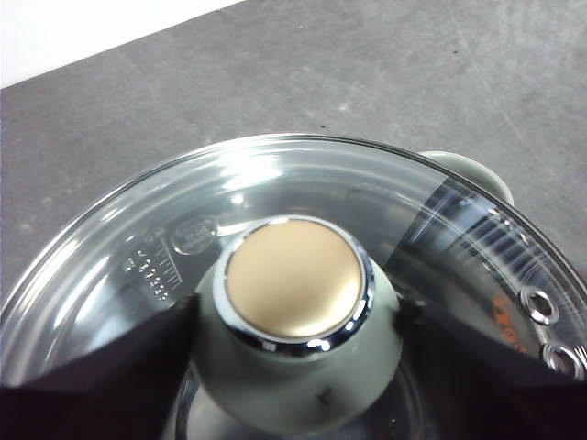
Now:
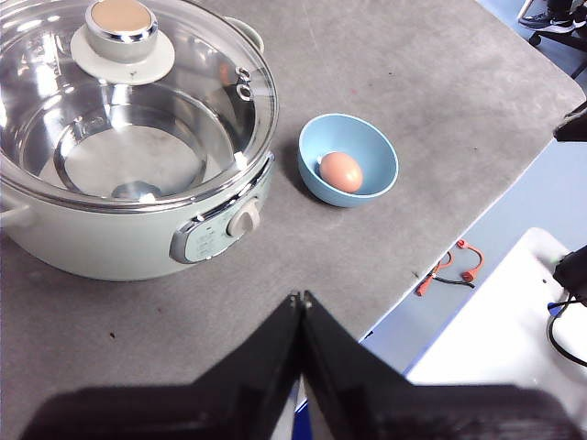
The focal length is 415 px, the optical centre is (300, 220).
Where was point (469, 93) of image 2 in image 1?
out of view
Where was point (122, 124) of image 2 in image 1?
hidden
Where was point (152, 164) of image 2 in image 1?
hidden
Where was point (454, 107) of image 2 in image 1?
out of view
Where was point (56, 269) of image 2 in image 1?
out of view
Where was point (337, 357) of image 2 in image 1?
on the gripper
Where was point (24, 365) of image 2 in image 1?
out of view
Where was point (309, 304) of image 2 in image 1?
on the gripper
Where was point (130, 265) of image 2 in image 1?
out of view
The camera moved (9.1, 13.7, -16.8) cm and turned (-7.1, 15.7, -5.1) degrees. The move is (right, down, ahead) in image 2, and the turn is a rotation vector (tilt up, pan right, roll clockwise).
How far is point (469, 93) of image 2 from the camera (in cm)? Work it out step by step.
Same point in image 1: out of view, so can't triangulate
Depth by eye ≈ 66.9 cm
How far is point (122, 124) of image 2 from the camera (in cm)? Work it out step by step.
Same point in image 1: hidden, so can't triangulate
Depth by eye ≈ 41.8 cm
